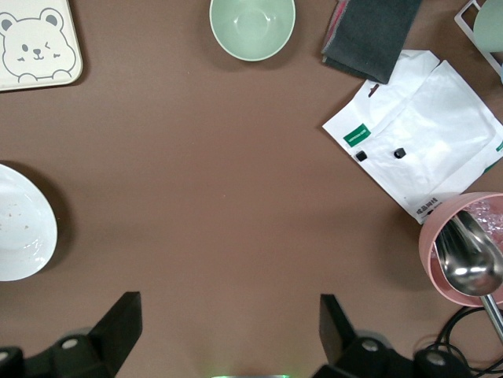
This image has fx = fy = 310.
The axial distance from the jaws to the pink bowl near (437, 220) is 31.9 cm.
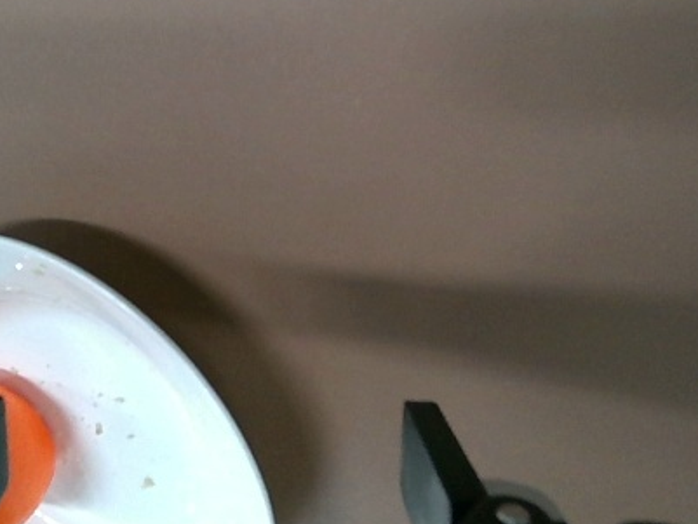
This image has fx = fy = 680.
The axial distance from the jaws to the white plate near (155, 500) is 13.3 cm.
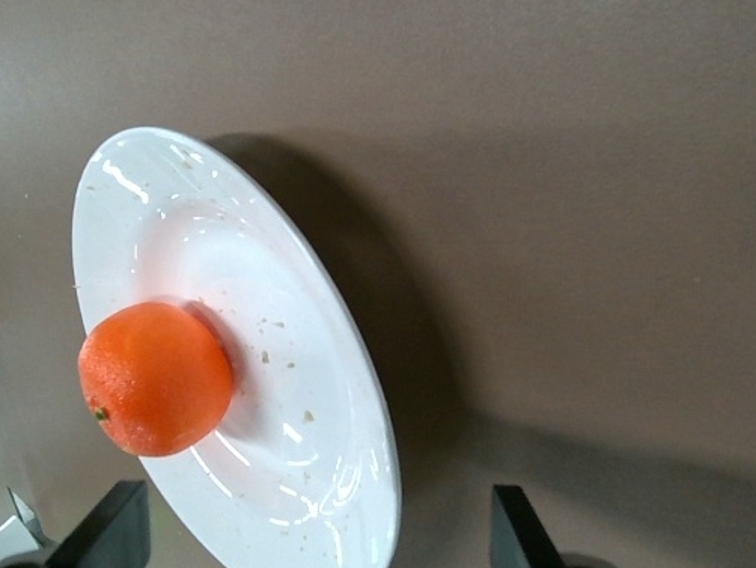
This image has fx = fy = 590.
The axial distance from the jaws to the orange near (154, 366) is 10.0 cm.
